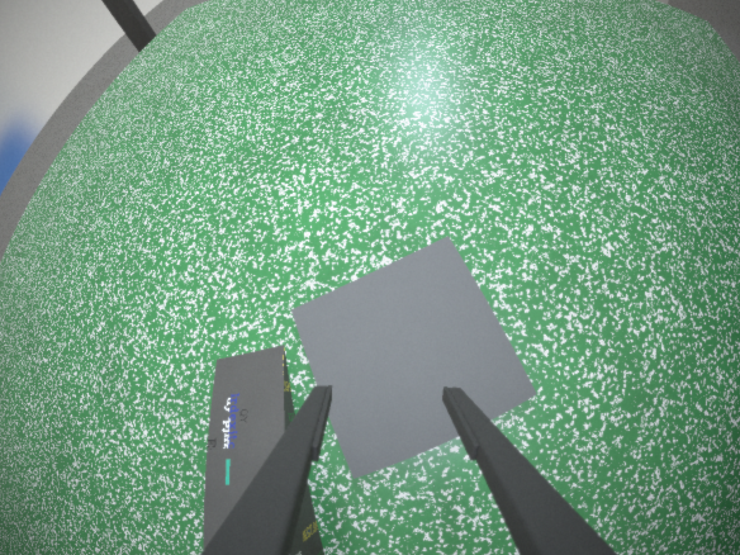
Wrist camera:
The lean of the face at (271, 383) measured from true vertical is 71°.
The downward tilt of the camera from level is 66°.
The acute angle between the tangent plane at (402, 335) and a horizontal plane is 0°.
